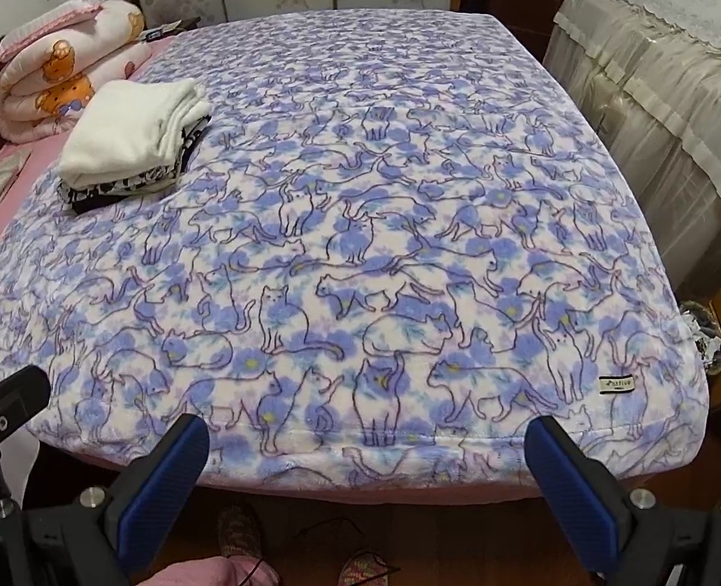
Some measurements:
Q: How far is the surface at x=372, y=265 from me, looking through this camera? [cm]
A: 52.8
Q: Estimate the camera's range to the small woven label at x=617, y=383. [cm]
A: 40.7
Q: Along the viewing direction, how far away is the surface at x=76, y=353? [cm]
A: 45.8
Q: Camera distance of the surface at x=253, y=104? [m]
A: 0.814
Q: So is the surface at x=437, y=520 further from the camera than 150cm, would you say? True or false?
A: false
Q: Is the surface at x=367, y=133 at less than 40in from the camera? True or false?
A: true
